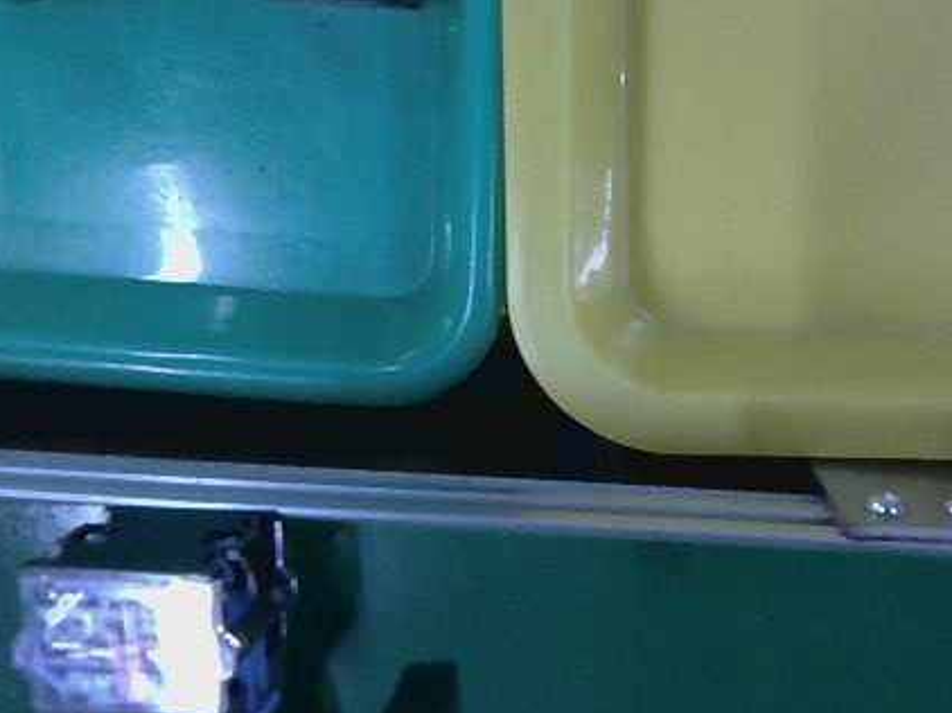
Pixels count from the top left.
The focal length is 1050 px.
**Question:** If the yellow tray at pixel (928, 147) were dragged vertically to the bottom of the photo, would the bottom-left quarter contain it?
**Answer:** No.

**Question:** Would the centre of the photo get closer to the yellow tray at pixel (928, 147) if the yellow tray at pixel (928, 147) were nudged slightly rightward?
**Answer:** No.

